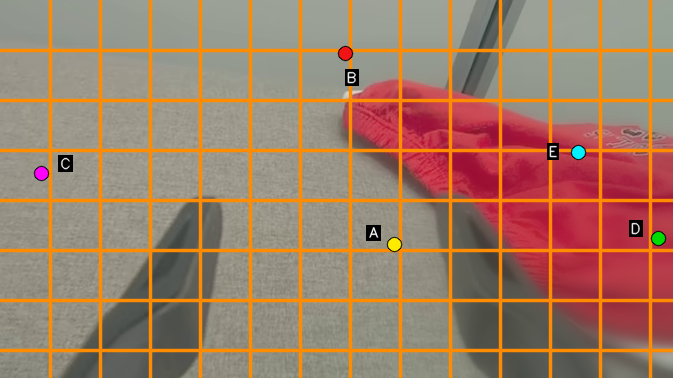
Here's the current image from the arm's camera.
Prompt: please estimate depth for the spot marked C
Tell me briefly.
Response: The spot marked C sits about 25.9 centimeters away.

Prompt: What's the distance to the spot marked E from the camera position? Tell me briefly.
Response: Approximately 31.9 centimeters.

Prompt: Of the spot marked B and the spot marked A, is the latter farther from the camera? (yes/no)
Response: no

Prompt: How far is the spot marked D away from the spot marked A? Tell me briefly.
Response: Around 13.1 centimeters, point to point.

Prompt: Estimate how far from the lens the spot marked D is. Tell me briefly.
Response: 26.8 centimeters or so.

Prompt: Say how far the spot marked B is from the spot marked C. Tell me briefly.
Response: ~50.7 centimeters

